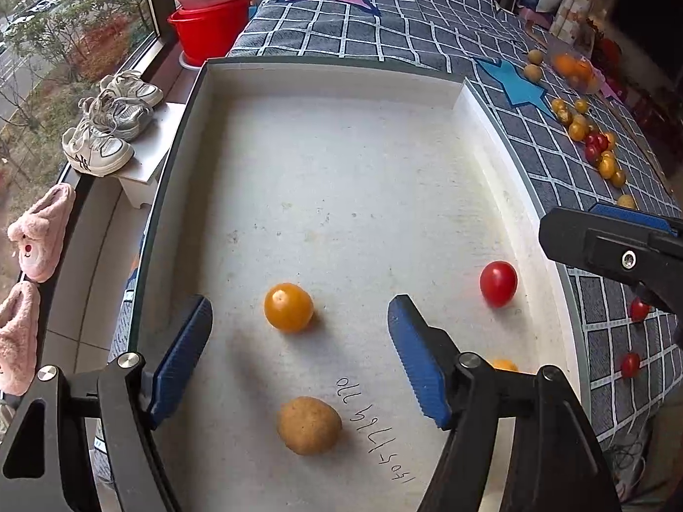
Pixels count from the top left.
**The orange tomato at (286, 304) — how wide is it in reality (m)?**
0.021 m

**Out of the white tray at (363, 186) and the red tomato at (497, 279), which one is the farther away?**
the white tray

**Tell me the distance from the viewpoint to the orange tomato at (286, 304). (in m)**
0.121 m

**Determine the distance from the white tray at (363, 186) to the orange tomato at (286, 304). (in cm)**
8.9 cm

